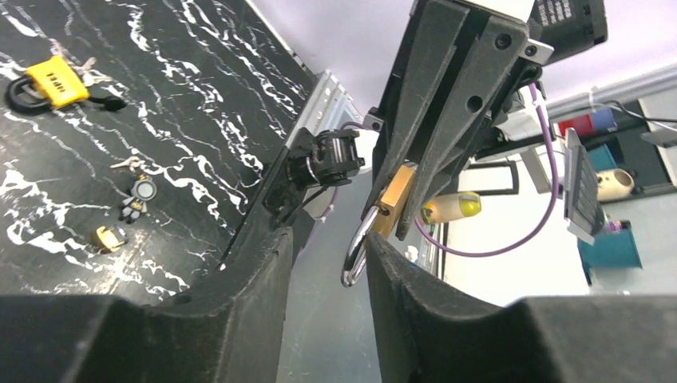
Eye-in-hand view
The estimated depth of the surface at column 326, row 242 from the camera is 67 centimeters.
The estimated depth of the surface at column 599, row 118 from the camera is 285 centimeters.
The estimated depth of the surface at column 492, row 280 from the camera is 245 centimeters.
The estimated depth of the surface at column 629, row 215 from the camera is 238 centimeters.
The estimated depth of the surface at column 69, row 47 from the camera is 40 centimeters.
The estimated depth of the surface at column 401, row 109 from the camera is 19 centimeters.
